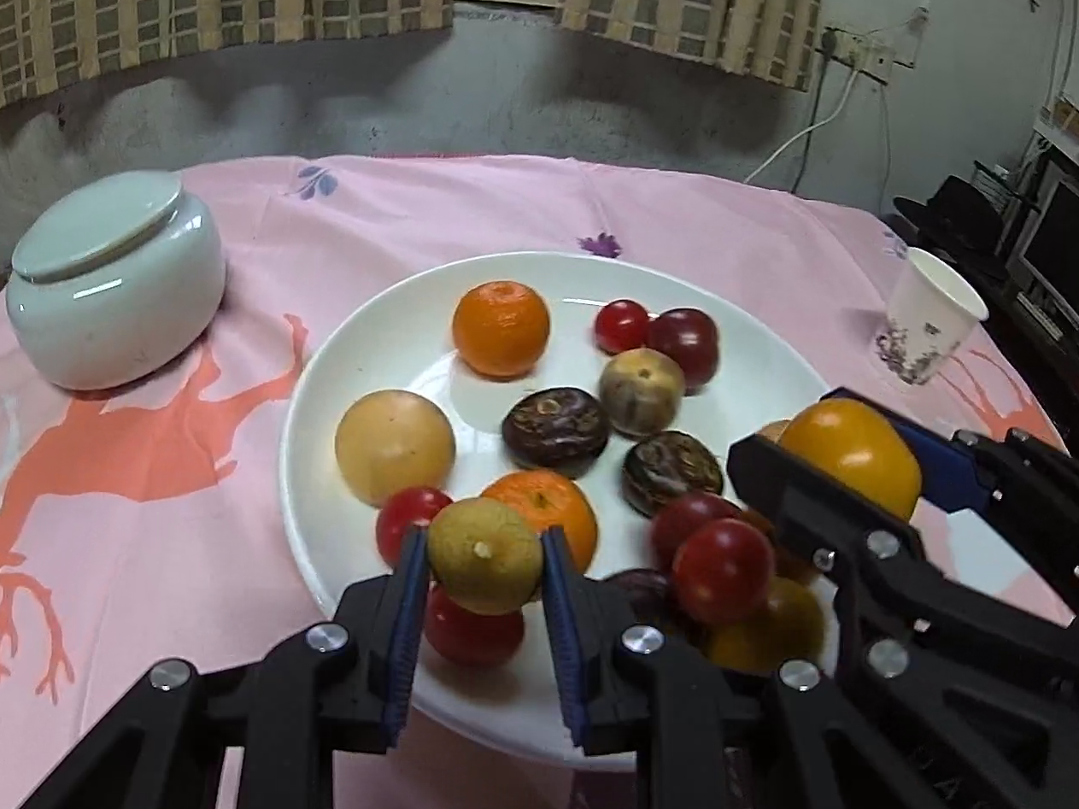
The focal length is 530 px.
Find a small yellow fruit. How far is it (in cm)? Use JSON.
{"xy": [483, 548], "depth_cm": 10.6}
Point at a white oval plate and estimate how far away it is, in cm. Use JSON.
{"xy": [394, 342], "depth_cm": 24.5}
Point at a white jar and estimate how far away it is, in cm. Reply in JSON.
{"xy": [119, 278], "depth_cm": 20.1}
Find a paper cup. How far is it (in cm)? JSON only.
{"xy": [916, 335], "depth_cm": 25.2}
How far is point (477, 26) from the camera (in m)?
0.70
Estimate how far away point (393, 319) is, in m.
0.25
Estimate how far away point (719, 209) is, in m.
0.41
